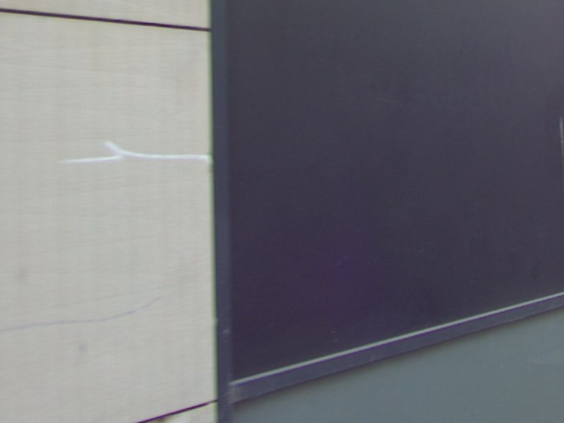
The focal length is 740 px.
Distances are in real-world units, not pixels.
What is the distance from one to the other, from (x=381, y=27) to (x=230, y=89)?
2.11ft

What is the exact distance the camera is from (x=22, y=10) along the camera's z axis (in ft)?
6.20

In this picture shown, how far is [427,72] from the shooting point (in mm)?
2655

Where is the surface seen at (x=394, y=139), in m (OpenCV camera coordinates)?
(0.39, -0.24, 2.58)

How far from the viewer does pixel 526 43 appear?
2969mm

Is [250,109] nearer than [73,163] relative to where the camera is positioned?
No

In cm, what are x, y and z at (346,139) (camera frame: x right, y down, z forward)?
(21, -23, 249)

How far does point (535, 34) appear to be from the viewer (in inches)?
119

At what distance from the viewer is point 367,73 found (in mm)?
2519

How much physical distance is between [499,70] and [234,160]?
4.21ft

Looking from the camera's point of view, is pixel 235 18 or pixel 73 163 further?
pixel 235 18

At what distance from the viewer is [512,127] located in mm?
2965

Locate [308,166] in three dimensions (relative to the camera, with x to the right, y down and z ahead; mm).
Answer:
(82, -136, 2351)

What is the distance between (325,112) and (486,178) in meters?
0.79

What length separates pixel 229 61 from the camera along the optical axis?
2224mm

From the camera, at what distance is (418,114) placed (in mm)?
2682

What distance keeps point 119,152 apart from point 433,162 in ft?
3.81

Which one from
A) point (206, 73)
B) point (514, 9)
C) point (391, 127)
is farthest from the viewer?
point (514, 9)

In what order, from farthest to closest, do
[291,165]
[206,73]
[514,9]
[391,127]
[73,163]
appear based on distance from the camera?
[514,9] → [391,127] → [291,165] → [206,73] → [73,163]

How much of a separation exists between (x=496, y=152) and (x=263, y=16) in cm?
119

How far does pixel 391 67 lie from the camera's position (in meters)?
2.58

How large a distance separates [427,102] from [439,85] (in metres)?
0.08

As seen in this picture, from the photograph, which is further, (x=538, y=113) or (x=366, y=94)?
(x=538, y=113)
